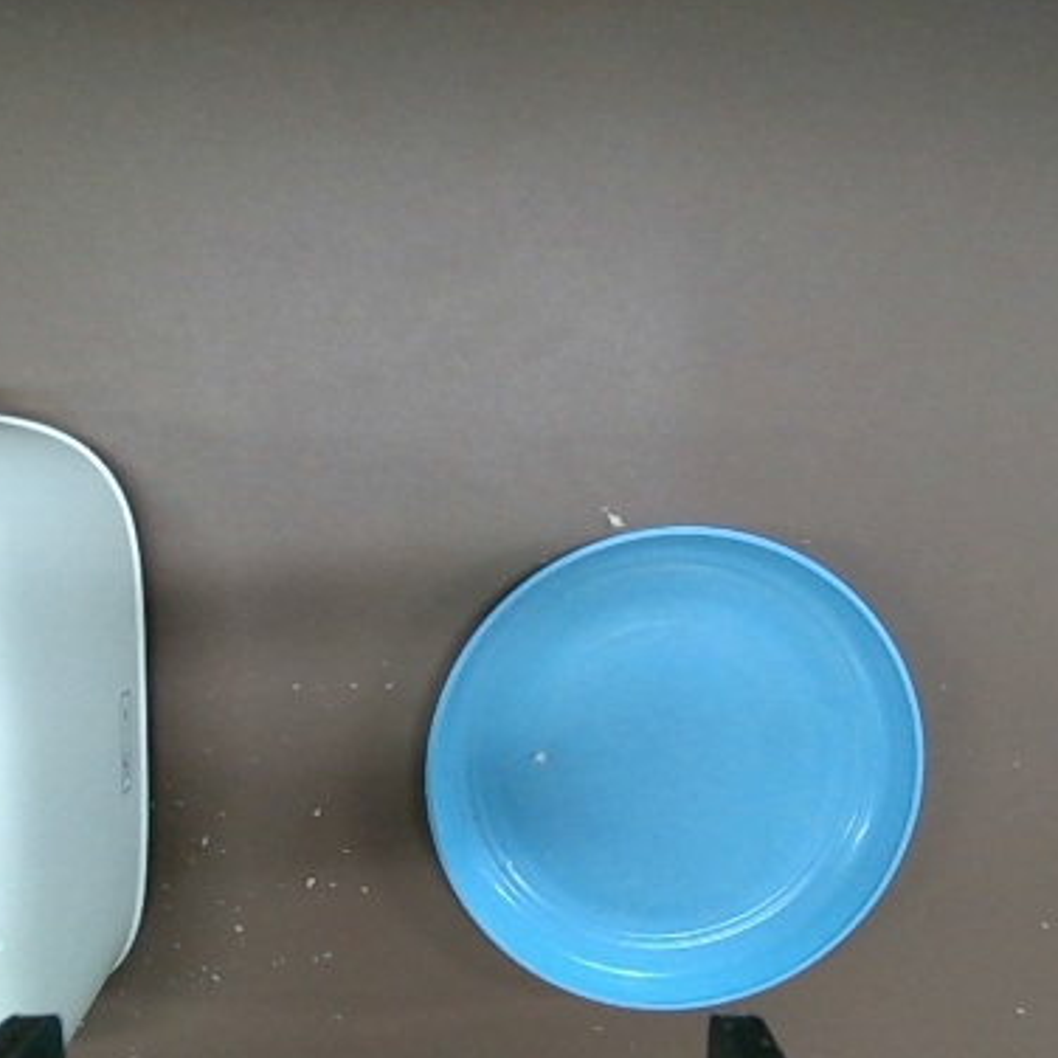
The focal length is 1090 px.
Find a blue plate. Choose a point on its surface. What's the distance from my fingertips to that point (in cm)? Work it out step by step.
Where the fingertips would meet: at (392, 1038), depth: about 16.4 cm
Blue plate: at (679, 752), depth: about 44.8 cm
Forward = object depth - fingertip depth = 44.8 - 16.4 = 28.4 cm
Right of the fingertips: about 10.0 cm
Down from the fingertips: about -1.0 cm
Distance = sqrt(forward^2 + right^2 + down^2) = sqrt(28.4^2 + 10.0^2 + (-1.0)^2) = 30.1 cm
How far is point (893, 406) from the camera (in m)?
0.435
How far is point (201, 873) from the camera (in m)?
0.452
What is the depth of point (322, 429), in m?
0.425
